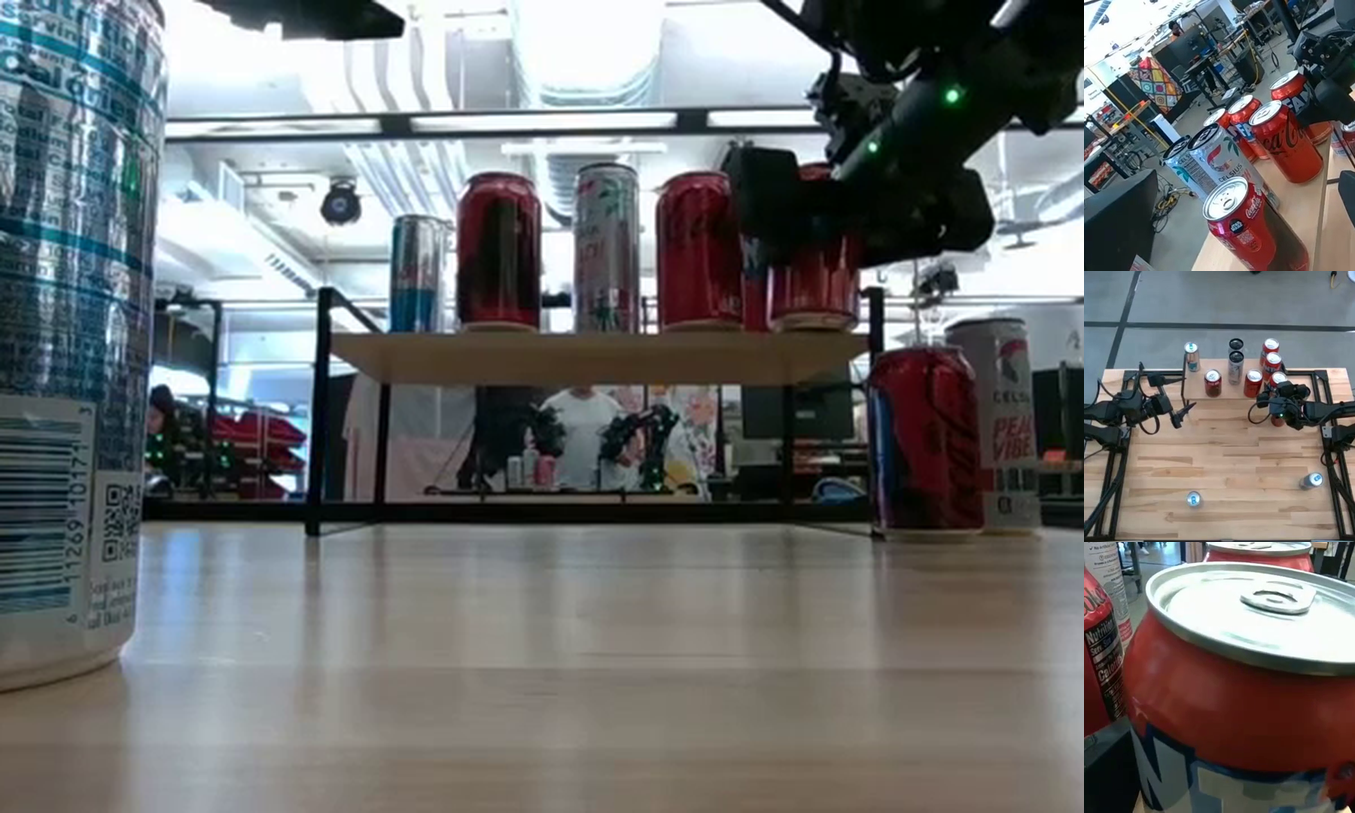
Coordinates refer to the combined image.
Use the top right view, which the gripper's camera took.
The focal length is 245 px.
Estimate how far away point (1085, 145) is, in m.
3.001
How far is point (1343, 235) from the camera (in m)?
0.427
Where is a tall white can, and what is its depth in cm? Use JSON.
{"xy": [1218, 161], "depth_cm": 31.1}
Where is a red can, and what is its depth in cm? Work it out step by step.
Location: (1289, 139)
Endpoints: (1261, 107), (1314, 178)
Size in the image = √((1314 - 1261)² + (178 - 107)²) = 89 px
Physical size ≈ 12.9 cm
Depth = focal length · physical size / size in the image = 245 · 12.9 / 89 = 35.5 cm
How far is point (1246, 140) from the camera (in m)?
0.465
